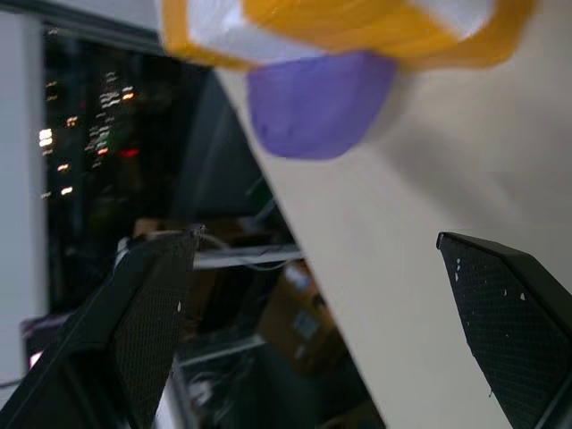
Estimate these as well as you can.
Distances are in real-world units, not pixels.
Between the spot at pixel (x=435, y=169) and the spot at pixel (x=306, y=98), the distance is 7 cm.
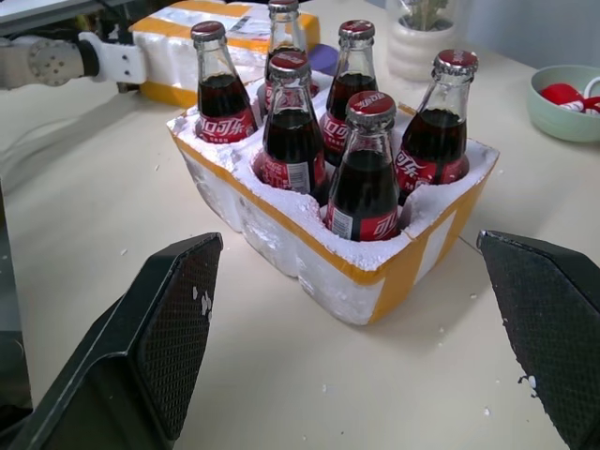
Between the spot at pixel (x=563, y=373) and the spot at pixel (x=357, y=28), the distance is 28 cm.
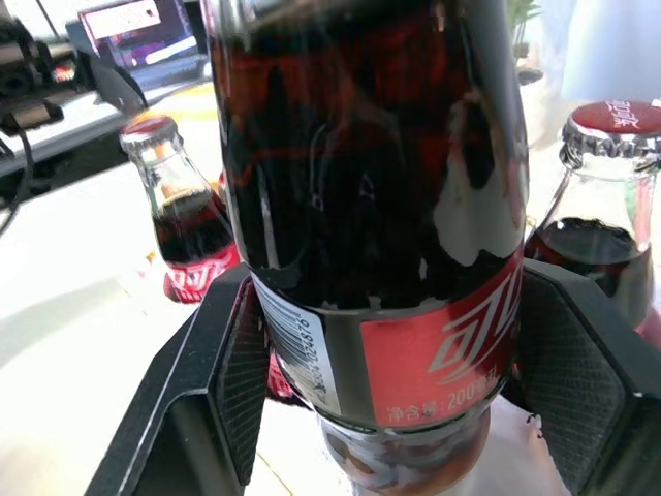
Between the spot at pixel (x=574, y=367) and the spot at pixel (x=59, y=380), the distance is 39 cm.
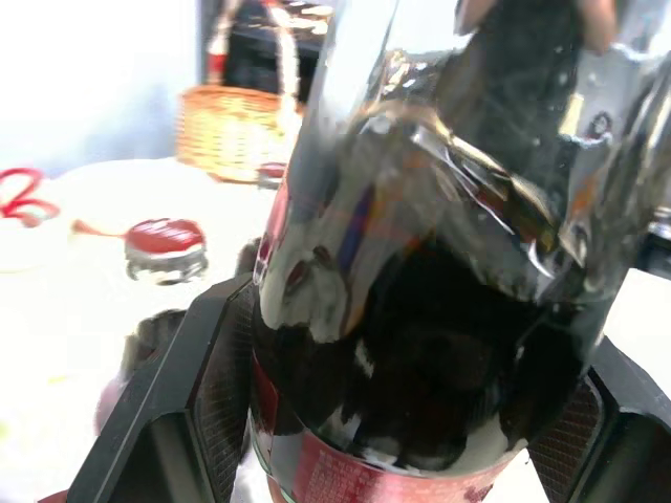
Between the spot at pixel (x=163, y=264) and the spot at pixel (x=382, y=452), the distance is 11 cm.
